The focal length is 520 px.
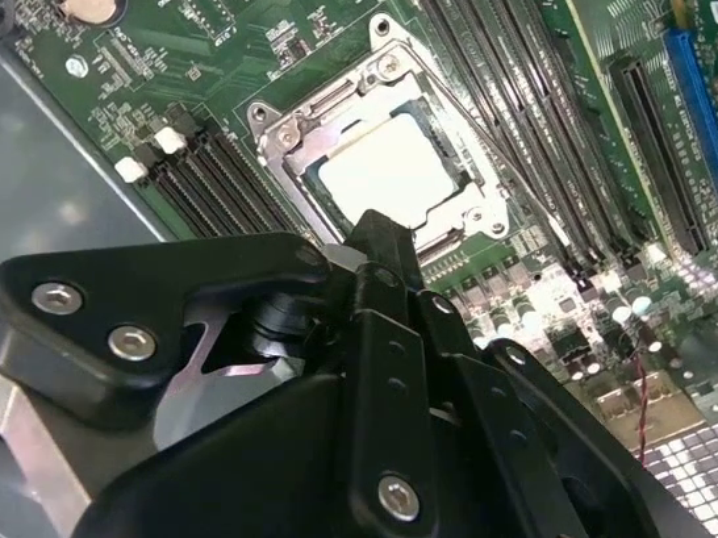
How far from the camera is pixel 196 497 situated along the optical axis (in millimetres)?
58

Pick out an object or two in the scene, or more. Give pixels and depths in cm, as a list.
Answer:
- cpu (385, 174): 20.7 cm
- motherboard (190, 36): 19.0 cm

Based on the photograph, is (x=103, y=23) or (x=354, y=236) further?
(x=103, y=23)

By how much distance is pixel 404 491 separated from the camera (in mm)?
65

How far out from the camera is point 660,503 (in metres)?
0.089

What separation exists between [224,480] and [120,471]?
14mm

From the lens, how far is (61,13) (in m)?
0.181

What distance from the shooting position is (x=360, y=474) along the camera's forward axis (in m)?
0.064

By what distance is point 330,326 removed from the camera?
0.111 meters

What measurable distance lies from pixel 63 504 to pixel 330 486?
0.033m

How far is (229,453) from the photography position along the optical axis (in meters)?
0.066

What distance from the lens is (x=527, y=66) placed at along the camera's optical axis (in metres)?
0.194

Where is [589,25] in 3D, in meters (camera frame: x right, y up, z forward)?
(0.084, 0.089, 0.190)

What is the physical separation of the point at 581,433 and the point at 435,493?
0.047m

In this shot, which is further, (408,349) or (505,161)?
(505,161)

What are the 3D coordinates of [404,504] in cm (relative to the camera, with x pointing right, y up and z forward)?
(0.5, -2.9, 6.3)

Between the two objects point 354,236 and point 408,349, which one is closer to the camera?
point 408,349

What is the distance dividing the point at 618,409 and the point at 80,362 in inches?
10.21
